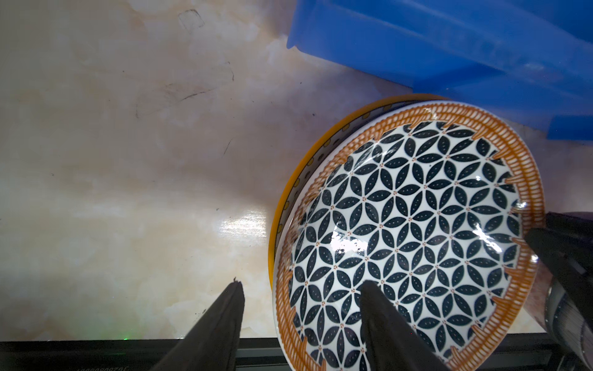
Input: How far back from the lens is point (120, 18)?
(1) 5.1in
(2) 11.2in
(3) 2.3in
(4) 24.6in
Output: 1
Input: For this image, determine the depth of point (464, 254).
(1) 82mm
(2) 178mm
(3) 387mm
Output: 2
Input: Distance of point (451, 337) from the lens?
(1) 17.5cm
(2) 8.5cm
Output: 1
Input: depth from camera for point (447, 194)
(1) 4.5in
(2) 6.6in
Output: 2
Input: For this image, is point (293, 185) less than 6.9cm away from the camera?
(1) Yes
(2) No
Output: 2
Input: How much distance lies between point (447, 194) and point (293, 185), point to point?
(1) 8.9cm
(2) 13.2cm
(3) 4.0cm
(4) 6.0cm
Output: 2
